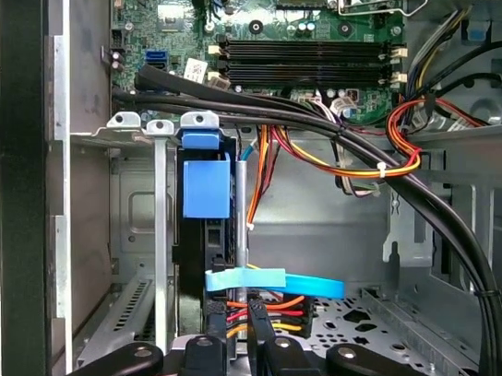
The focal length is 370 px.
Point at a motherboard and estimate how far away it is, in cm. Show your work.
Pixel: (248, 16)
Edges: (112, 32), (402, 36)
Size in pixels = sqrt((402 - 112)^2 + (36 - 32)^2) = 290 px
Physical size ≈ 24.2 cm
Distance = focal length * physical size / size in pixels = 370 * 24.2 / 290 = 30.9 cm
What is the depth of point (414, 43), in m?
0.316
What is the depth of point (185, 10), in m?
0.302
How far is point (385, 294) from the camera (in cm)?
32.3
